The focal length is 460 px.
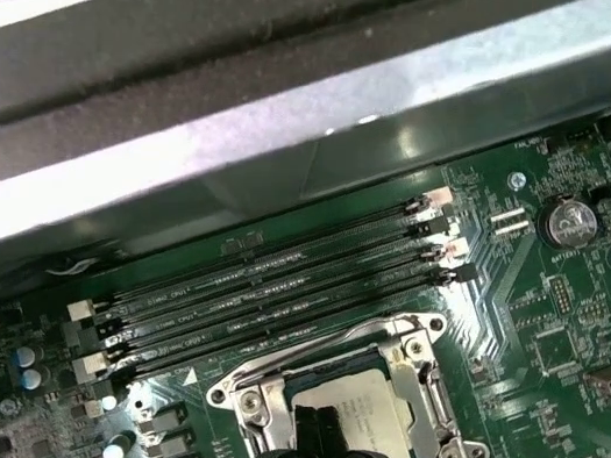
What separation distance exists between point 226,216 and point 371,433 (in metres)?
0.103

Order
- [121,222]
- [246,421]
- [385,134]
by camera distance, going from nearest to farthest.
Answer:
[385,134] → [121,222] → [246,421]

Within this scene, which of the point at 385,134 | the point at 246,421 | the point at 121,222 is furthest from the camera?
the point at 246,421

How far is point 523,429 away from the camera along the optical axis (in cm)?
19.1

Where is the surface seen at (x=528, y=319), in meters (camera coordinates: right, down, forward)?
(0.094, 0.038, 0.195)

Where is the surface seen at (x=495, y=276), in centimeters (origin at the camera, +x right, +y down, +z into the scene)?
(8.0, 2.0, 19.5)

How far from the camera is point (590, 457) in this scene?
19.1 centimetres

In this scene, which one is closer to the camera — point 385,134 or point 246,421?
point 385,134

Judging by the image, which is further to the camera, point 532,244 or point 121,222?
point 532,244

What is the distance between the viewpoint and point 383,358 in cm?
18.5

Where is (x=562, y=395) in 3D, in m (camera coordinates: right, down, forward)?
(0.108, 0.070, 0.193)

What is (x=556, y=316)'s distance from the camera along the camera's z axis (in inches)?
7.69

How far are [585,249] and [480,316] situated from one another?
2.15 inches

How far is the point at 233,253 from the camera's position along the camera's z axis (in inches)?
7.44

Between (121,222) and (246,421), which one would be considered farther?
(246,421)

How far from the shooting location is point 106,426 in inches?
7.15

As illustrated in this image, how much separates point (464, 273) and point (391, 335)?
0.126 ft

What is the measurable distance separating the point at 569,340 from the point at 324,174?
13.1 centimetres

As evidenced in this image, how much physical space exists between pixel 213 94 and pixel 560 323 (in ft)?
0.652

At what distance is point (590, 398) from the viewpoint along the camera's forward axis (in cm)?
19.3

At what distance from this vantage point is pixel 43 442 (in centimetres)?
17.9

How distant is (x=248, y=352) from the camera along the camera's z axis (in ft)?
0.611

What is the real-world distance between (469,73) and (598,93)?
0.496ft
